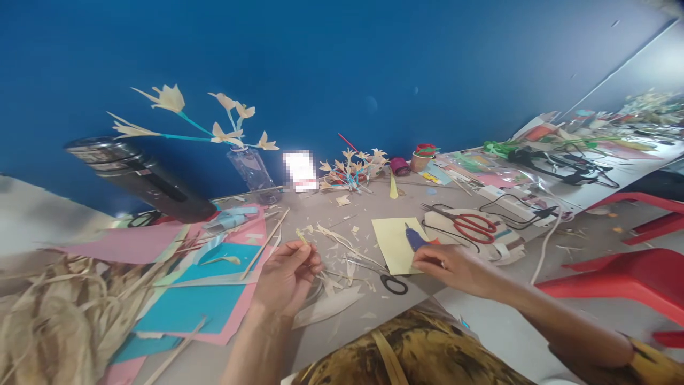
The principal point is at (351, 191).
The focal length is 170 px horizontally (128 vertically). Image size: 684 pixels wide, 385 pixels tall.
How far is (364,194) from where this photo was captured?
540 mm

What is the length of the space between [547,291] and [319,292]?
1.02 meters

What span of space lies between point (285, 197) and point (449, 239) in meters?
0.46

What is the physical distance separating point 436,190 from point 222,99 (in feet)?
2.03

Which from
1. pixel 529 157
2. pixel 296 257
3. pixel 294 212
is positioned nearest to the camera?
pixel 296 257

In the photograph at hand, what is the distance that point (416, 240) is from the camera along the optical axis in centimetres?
40.1

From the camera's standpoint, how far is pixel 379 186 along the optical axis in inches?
22.94

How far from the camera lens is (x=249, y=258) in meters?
0.35

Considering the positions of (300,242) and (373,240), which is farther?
(373,240)

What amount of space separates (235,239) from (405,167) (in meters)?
0.57

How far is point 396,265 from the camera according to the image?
346 millimetres

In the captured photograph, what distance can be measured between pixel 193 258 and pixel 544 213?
0.84 metres

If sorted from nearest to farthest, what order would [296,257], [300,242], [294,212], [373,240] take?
[296,257]
[300,242]
[373,240]
[294,212]

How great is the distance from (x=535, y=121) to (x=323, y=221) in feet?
3.75

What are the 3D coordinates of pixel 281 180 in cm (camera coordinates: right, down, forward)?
(-19.0, -4.1, 45.9)

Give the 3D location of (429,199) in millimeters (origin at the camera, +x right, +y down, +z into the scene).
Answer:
(248, 35, 538)

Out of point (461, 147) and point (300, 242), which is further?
point (461, 147)

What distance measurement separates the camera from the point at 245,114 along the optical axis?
0.26 metres

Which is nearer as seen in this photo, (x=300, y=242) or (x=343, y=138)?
(x=300, y=242)

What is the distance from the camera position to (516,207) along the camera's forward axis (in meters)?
0.50

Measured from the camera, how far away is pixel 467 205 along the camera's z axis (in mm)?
523

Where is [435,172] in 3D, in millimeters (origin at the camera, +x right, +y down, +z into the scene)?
(334, -102, 671)

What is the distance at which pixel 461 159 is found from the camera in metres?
0.75
